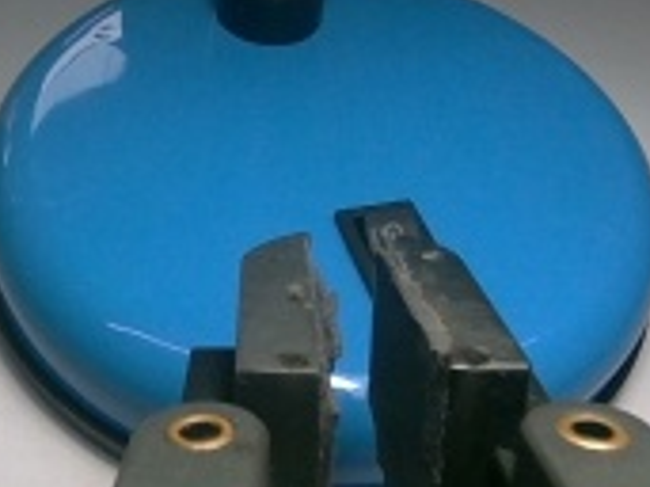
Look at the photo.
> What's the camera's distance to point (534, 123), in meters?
0.178 meters
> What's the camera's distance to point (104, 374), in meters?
0.133 meters
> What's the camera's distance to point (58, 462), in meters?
0.138 meters
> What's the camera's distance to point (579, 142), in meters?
0.177 meters
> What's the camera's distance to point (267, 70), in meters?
0.180 meters
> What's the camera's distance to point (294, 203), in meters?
0.154 meters
